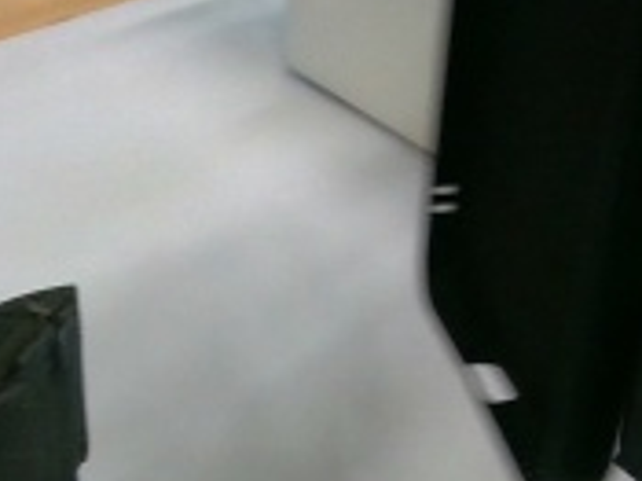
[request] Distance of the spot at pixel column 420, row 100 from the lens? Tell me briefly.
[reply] Looks like 37 centimetres.
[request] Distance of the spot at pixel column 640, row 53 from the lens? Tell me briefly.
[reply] Roughly 10 centimetres.
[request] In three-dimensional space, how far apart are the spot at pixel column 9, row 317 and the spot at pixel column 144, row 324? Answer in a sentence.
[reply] I'd say 19 centimetres.
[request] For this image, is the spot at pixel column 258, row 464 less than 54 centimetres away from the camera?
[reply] yes
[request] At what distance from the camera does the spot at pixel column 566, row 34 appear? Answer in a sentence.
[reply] Its depth is about 10 centimetres.
